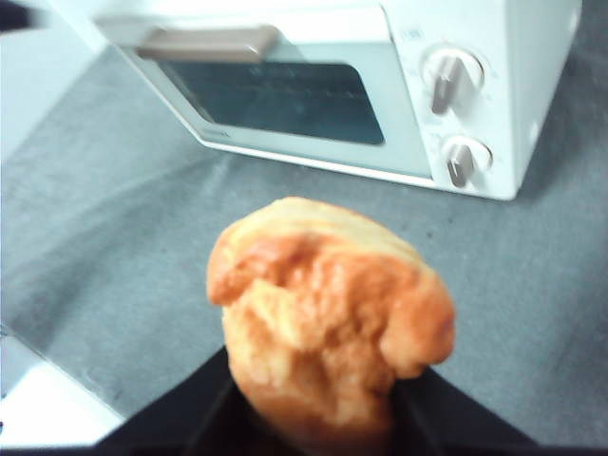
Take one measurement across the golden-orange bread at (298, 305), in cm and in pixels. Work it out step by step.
Physical size ≈ 4.5 cm
Edges: (215, 243), (396, 378)
Apparent size = √((396 − 215)² + (378 − 243)²) = 226 px
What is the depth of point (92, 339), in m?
0.467
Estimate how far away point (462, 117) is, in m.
0.277
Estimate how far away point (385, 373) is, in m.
0.080
